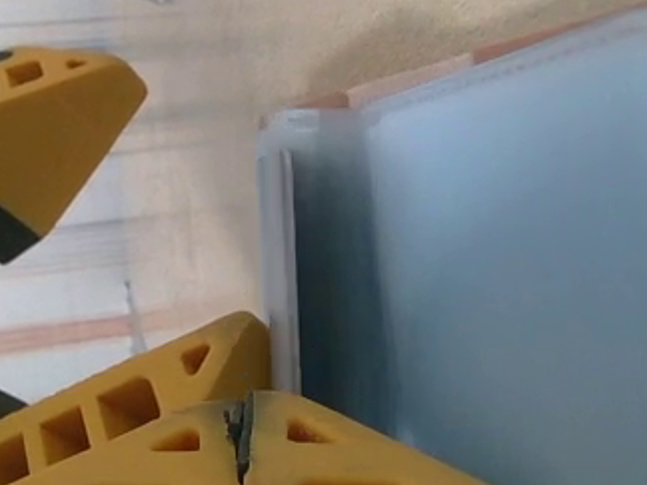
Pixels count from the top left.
A vertical line starts at the photo's centre and slides sideways. To reach a side edge without ever crossing the blue-grey pocket leaf located at (568, 276), which way should it slide, right or left?
left
Should a rope on the blue-grey pocket leaf located at (568, 276) be pulled leftwards to centre it in the frame?
yes
